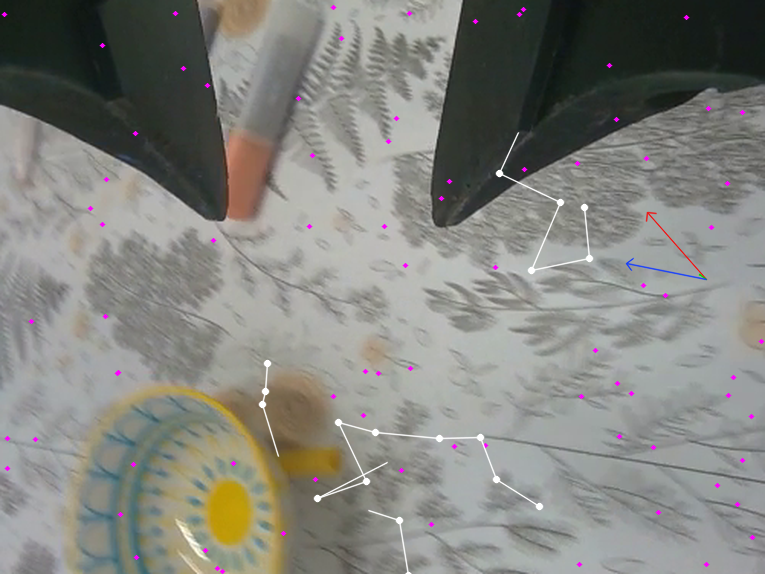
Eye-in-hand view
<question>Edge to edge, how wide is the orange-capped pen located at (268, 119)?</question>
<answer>Around 1.1 inches across.</answer>
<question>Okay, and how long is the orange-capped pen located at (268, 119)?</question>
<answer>My estimate is 5.0 inches.</answer>
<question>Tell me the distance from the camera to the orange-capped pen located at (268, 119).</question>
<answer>Maybe 12.3 inches.</answer>
